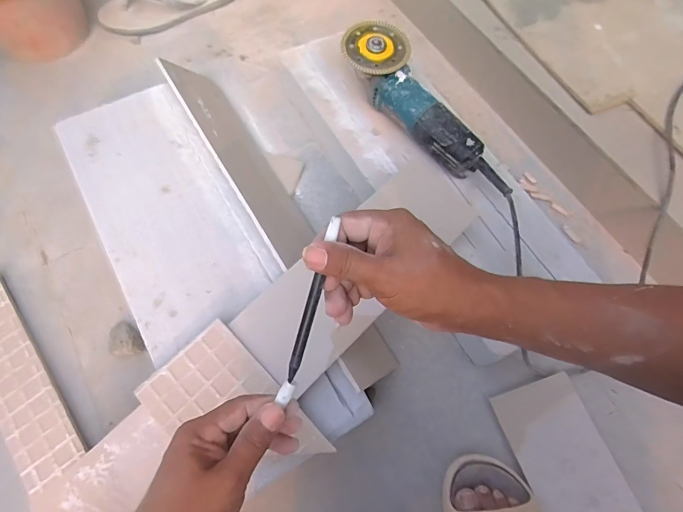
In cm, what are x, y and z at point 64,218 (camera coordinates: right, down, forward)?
(-43.5, -5.9, 62.7)

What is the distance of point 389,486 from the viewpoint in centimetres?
50.5

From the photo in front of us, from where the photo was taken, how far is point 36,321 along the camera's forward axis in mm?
557

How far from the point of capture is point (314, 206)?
64.2cm

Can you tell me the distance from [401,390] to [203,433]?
32.1cm

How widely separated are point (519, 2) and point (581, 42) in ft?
0.44

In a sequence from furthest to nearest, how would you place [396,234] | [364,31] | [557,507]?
1. [364,31]
2. [557,507]
3. [396,234]

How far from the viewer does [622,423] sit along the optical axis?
0.52 m

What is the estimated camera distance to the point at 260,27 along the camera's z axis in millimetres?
807

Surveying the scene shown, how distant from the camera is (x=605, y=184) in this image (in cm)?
61.3

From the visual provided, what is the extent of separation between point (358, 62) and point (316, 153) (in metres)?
0.17

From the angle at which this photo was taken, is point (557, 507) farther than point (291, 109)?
No

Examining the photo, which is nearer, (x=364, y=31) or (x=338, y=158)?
(x=364, y=31)

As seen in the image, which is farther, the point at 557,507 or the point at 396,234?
the point at 557,507

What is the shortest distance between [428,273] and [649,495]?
48.6cm

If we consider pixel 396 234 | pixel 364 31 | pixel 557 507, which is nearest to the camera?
pixel 396 234

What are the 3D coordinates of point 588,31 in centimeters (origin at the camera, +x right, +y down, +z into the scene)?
(41.1, -37.4, 66.5)

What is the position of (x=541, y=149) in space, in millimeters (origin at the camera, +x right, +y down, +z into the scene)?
(348, -186, 695)

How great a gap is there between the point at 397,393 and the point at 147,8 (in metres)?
0.84

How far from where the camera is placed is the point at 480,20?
2.289 feet

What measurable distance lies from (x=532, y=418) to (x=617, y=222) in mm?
336

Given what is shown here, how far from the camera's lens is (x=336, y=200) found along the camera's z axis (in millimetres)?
638

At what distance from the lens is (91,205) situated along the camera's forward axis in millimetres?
549
